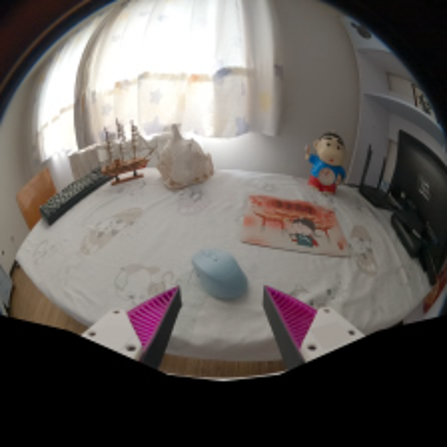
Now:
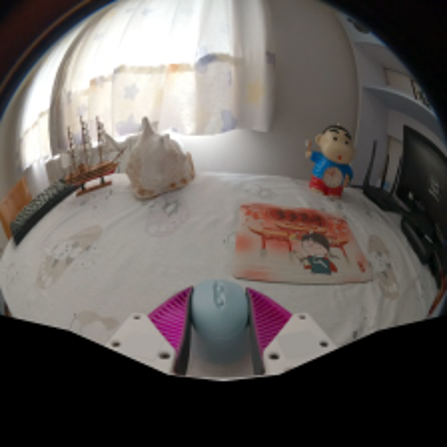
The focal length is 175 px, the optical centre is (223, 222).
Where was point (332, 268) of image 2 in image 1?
[314, 243]
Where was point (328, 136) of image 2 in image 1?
[323, 142]
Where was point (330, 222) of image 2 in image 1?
[319, 212]
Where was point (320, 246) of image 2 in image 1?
[306, 227]
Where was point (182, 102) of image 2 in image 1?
[202, 109]
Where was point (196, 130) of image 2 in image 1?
[214, 133]
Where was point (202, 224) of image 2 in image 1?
[220, 208]
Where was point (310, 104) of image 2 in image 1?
[314, 111]
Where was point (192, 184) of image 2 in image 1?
[212, 179]
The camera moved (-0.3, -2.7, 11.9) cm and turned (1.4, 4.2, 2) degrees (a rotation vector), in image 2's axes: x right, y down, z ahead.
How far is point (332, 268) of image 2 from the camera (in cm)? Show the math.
Match in image 1: (314, 243)
Lens distortion: too large to triangulate
Depth by eye ≈ 23.8 cm
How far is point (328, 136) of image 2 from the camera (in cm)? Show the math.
Match in image 1: (323, 142)
Lens distortion: too large to triangulate
Depth by eye ≈ 36.5 cm
